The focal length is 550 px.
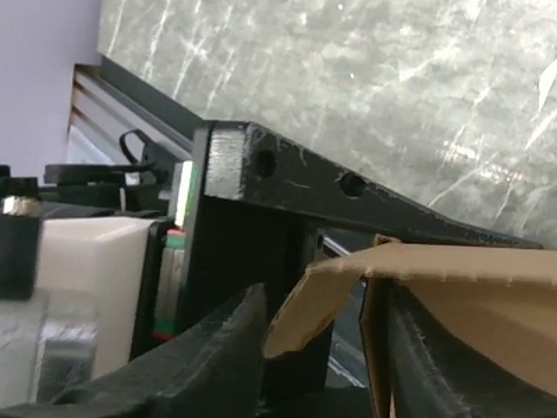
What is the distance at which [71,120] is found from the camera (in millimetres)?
692

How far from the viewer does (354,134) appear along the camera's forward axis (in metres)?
0.345

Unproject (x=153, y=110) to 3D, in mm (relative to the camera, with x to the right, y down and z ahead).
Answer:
(-116, -93, 540)

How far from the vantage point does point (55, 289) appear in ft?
0.355

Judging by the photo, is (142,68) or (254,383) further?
(142,68)

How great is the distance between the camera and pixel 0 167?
27.3 cm

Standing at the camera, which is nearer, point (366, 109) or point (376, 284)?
point (376, 284)

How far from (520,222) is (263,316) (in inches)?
6.93

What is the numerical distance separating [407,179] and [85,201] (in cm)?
21.3

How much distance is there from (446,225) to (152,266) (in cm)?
9.3

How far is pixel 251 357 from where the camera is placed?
4.79 inches

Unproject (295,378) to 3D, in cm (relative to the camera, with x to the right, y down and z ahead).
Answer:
(0.7, 6.2, 19.9)

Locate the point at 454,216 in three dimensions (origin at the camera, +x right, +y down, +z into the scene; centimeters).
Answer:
(9.6, 0.4, 29.1)

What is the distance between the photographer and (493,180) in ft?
0.889

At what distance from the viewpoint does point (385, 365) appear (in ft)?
0.494

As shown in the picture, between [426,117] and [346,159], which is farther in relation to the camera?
[346,159]

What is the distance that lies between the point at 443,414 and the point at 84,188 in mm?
355

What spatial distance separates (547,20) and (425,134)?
85 mm

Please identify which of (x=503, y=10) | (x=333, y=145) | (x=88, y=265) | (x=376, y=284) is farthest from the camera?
(x=333, y=145)

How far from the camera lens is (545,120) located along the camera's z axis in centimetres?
24.8

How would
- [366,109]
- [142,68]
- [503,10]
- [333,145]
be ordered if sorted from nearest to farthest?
[503,10], [366,109], [333,145], [142,68]

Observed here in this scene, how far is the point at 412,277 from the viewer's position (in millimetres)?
144

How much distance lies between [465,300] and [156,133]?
44.1 cm
